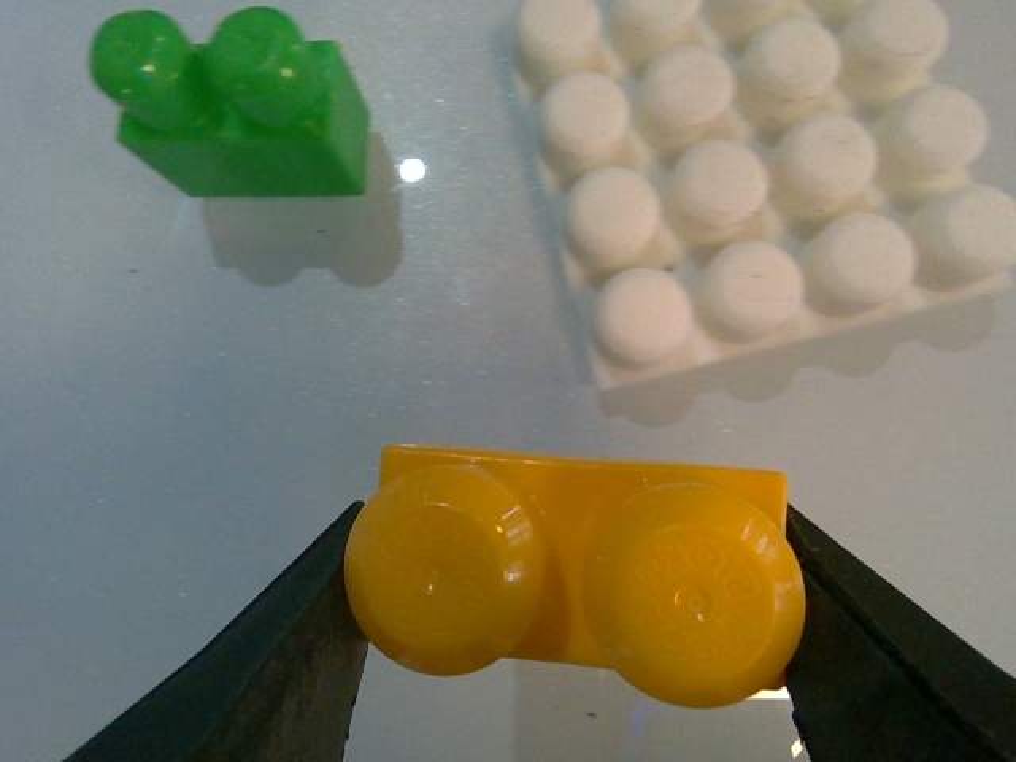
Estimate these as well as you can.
Along its longest axis, the yellow block measures 5.7 cm.
A gripper closing on the yellow block needs an opening of about 2.8 cm.
In the comparison between the yellow block and the green two-stud brick, the closer to the camera is the yellow block.
